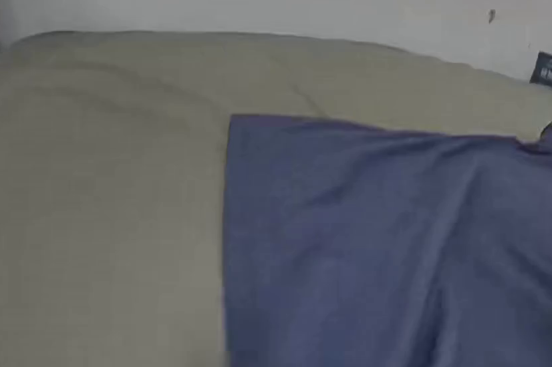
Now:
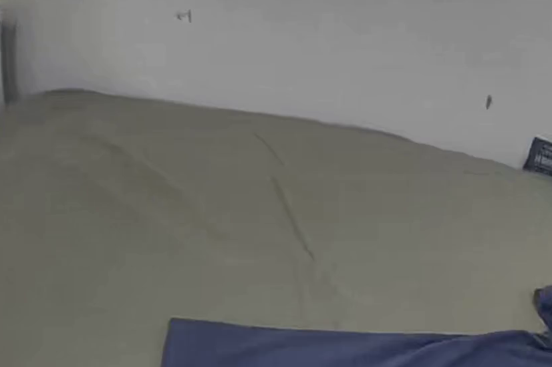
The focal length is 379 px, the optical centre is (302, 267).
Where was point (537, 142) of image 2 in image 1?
[542, 56]
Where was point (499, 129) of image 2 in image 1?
[502, 44]
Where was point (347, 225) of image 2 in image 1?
[375, 117]
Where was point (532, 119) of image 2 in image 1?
[535, 33]
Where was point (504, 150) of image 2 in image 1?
[510, 65]
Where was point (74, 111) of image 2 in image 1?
[64, 48]
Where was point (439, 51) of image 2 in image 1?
out of view
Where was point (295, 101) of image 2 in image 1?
[293, 21]
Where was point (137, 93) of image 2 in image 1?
[126, 29]
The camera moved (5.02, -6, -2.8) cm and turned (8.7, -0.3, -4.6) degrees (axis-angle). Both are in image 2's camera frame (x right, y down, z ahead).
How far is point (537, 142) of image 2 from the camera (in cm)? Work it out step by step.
Same point in image 1: (542, 56)
Lens distortion: too large to triangulate
Depth by eye ≈ 113.0 cm
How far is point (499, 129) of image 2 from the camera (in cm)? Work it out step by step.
Same point in image 1: (502, 44)
Lens distortion: too large to triangulate
Depth by eye ≈ 111.1 cm
